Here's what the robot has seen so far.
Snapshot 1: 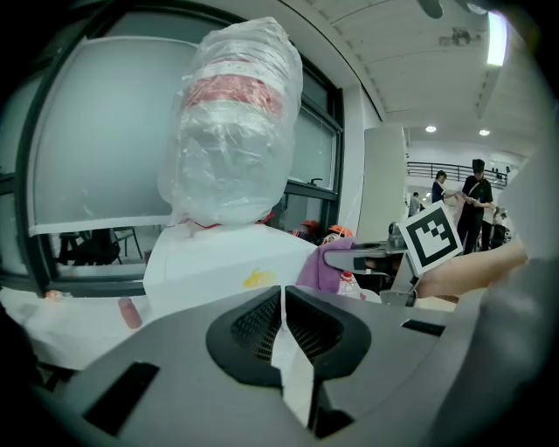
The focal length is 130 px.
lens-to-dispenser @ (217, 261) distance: 15.1 centimeters
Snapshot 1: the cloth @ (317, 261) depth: 23.4 centimeters
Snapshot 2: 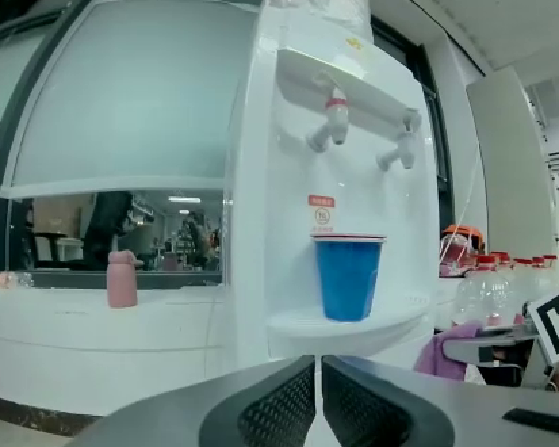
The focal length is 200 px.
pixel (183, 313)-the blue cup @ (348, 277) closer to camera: the blue cup @ (348, 277)
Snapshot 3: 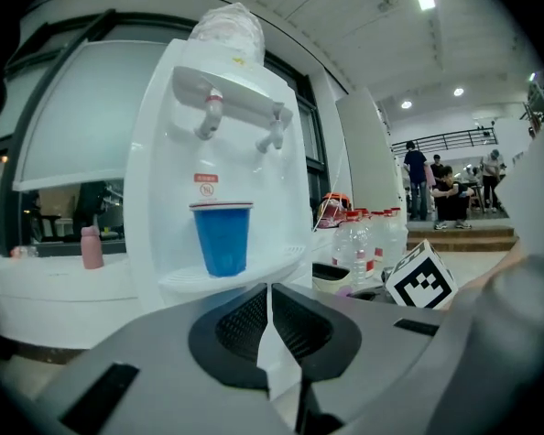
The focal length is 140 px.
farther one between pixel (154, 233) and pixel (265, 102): pixel (265, 102)
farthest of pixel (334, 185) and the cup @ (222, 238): pixel (334, 185)
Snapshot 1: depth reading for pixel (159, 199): 43.5 centimeters
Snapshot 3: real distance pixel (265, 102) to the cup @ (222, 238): 25.8 centimeters
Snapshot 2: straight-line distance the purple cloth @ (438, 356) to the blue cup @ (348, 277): 19.4 centimeters
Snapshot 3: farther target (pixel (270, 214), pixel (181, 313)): pixel (270, 214)
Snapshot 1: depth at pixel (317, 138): 119.5 centimeters
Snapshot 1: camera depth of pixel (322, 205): 154.0 centimeters
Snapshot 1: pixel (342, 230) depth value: 128.4 centimeters
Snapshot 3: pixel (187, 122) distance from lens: 15.7 centimeters
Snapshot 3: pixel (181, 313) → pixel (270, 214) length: 20.3 centimeters
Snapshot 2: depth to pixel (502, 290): 44.5 centimeters
